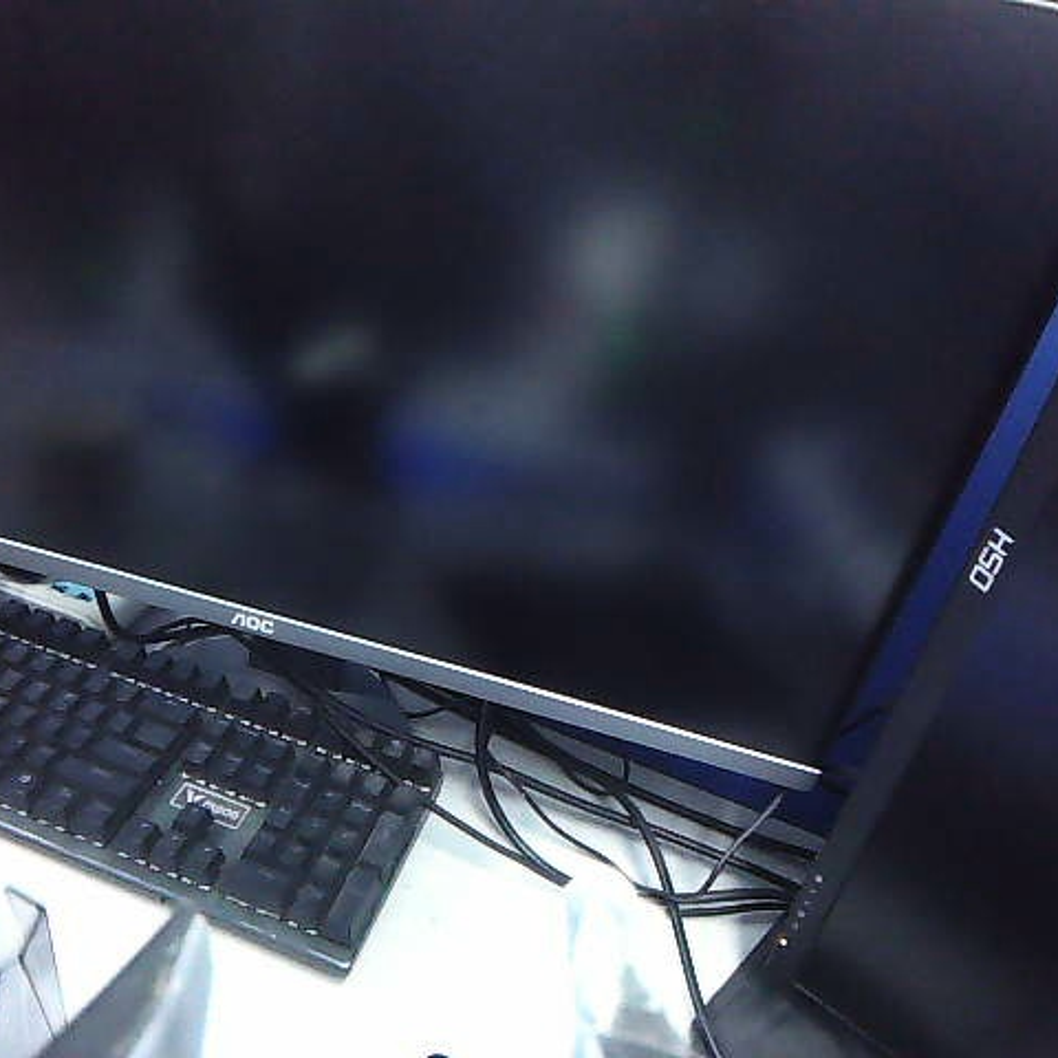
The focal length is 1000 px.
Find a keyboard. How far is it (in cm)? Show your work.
Location: (208, 792)
Edge pixels: (39, 847), (126, 644)
Size in the image = √((126 − 39)² + (847 − 644)²) = 221 px
Real size ≈ 13.6 cm
Distance = focal length × real size ÷ size in the image = 1000 × 13.6 ÷ 221 = 61.5 cm
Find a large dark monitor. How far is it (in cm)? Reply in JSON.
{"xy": [545, 358], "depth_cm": 44.4}
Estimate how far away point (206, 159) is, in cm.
43.1
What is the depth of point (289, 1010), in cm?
51.5
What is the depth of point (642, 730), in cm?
53.2
